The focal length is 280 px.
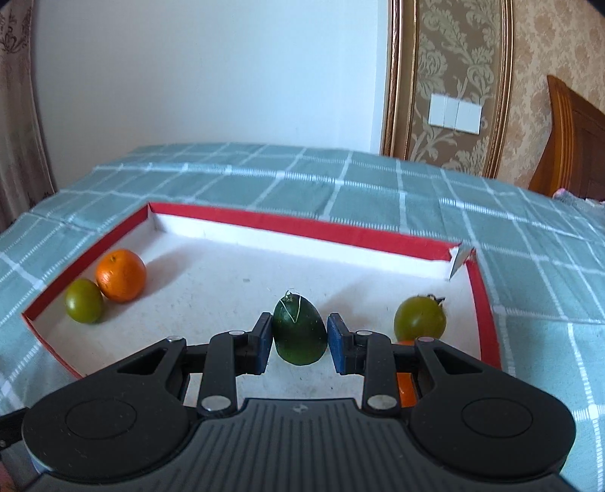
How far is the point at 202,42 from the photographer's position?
0.603 meters

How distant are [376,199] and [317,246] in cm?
15.5

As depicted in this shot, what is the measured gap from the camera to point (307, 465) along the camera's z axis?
0.129 ft

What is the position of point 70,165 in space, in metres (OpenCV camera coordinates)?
(-0.869, -0.331, 0.778)

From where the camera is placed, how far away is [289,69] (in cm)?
66.0

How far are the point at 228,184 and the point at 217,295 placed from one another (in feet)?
0.742

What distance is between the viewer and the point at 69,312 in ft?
0.523

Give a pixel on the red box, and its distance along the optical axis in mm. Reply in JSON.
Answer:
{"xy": [382, 237], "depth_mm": 227}

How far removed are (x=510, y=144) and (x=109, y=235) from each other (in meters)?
1.071

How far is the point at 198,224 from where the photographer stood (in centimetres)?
26.8

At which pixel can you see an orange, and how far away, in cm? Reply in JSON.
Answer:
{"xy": [121, 275], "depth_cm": 18.4}

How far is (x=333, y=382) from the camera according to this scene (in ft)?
0.507

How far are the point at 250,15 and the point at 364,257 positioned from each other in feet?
2.468

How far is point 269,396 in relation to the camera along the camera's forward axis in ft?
0.482

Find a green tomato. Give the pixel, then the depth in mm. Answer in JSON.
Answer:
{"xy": [84, 305], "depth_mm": 162}

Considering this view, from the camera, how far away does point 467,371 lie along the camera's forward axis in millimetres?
68

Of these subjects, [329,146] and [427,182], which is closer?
[427,182]

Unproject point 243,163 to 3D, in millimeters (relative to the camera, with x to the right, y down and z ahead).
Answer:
(-97, -154, 467)

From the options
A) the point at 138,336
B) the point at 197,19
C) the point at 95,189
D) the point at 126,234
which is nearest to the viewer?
the point at 138,336

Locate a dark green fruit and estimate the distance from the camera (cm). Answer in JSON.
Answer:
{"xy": [300, 331], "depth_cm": 12.7}

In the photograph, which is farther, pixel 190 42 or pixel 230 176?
pixel 190 42
